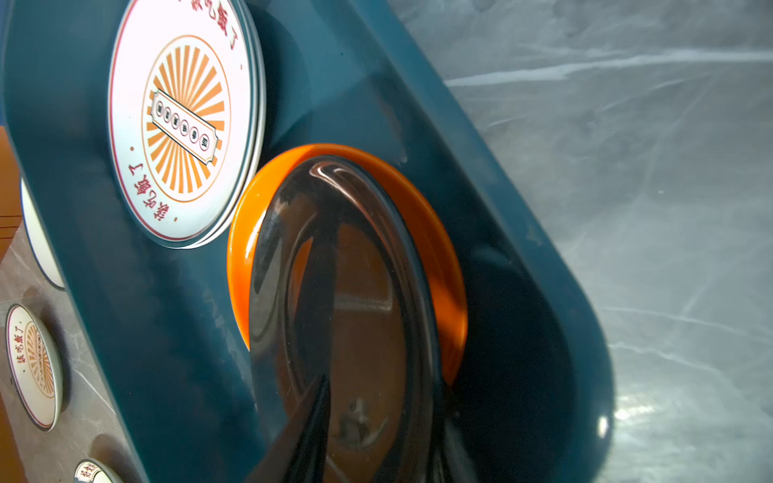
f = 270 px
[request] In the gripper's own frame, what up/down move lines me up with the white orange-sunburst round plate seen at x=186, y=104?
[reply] Up: 7.9 centimeters.
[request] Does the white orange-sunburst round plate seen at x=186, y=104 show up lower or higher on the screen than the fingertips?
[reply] Higher.
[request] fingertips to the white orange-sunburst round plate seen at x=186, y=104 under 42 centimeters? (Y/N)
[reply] Y.
